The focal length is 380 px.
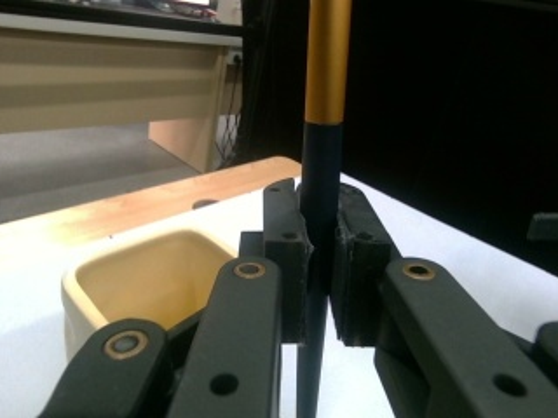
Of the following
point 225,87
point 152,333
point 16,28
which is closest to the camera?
point 152,333

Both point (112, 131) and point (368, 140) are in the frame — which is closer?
point (368, 140)

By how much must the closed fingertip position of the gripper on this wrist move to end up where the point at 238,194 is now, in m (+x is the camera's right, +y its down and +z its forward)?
(-0.067, -0.023, 0.437)

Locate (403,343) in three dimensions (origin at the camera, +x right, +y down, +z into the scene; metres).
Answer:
(0.024, 0.026, 0.074)

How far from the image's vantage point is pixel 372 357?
31.3cm

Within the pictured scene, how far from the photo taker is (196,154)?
6.806ft

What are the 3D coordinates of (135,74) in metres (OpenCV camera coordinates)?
(-0.598, -0.562, 1.557)

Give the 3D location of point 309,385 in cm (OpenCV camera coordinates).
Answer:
(0.9, 5.1, 10.9)

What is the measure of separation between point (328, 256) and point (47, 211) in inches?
67.18

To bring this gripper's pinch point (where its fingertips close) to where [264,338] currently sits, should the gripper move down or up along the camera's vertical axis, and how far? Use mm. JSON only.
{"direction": "down", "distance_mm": 18}

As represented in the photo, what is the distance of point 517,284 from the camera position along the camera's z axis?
17.79 inches

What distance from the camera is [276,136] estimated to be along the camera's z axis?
152.2 cm

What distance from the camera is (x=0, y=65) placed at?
120.9 cm

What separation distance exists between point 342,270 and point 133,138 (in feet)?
7.950

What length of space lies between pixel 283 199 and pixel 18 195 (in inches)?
72.14

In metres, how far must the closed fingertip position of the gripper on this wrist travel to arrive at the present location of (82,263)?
0.125

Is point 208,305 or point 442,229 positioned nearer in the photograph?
point 208,305

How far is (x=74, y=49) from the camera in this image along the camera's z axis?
52.85 inches

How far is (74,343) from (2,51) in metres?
1.416

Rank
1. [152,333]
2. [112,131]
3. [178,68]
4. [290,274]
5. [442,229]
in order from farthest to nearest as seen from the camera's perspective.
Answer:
1. [112,131]
2. [178,68]
3. [442,229]
4. [290,274]
5. [152,333]

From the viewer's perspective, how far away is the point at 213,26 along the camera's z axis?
1.328 m

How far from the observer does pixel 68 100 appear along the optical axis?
4.645ft

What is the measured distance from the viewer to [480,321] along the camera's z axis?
0.061m

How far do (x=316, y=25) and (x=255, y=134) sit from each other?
5.004ft

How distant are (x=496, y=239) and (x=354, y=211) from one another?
1.176 metres

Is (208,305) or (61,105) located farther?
(61,105)

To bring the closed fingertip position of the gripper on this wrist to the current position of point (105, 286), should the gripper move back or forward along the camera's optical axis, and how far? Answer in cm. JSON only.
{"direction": "forward", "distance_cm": 8.5}
